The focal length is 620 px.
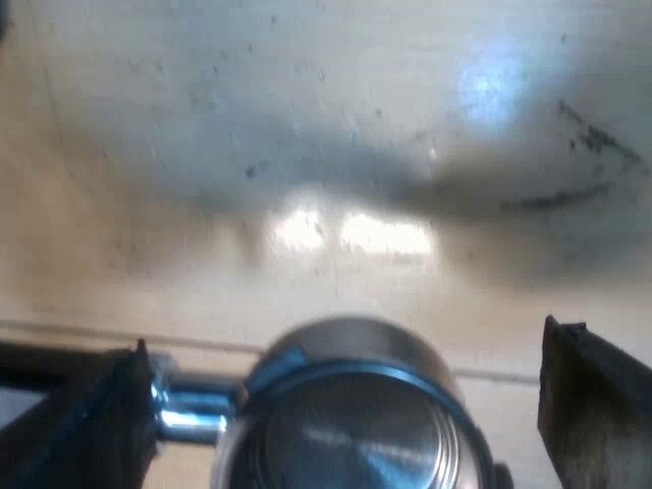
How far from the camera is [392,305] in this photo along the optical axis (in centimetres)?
25.4

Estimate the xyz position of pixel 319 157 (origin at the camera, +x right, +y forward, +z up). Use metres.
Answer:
(-0.006, 0.247, 0.039)

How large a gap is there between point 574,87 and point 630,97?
18 mm

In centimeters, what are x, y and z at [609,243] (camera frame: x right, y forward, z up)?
(9.5, 21.8, 0.4)

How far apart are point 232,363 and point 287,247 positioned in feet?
0.220

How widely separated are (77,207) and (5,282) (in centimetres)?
7.0

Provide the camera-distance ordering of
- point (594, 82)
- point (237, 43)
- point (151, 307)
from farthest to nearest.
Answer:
point (151, 307) → point (237, 43) → point (594, 82)

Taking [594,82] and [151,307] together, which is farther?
[151,307]

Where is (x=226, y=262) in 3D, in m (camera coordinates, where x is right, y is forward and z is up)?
(-0.048, 0.277, -0.003)

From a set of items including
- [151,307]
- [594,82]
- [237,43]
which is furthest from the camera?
[151,307]

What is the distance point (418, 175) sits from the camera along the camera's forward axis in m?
0.235

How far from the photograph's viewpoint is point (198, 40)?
25.0 cm

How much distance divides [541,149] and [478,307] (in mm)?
64

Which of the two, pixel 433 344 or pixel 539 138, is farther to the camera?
pixel 433 344

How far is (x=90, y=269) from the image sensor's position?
1.005 ft

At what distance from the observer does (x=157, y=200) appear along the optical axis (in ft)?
0.920

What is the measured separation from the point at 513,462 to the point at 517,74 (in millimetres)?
152

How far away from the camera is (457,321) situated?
0.246 metres

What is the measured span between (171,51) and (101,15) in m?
0.036

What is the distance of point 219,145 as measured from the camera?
26.1 cm

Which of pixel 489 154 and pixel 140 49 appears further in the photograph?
pixel 140 49

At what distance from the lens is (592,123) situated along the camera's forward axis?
0.209 m

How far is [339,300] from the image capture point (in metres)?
0.262
